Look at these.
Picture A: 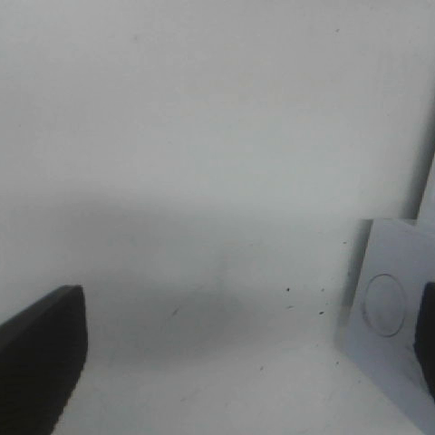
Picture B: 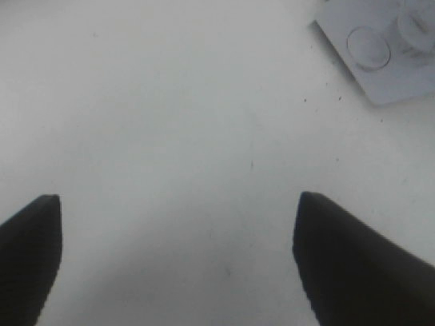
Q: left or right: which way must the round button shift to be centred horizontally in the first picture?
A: left
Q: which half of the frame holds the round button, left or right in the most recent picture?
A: right
